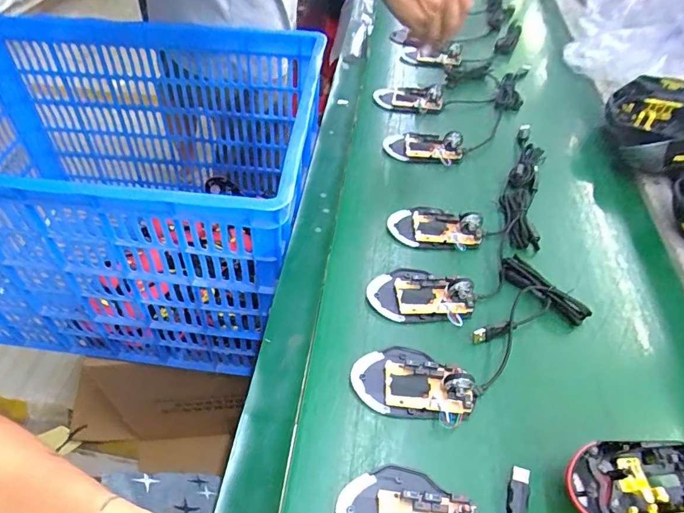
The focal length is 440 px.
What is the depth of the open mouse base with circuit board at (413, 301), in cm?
46.8
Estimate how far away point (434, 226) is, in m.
0.514
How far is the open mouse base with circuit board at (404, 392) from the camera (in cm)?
40.4
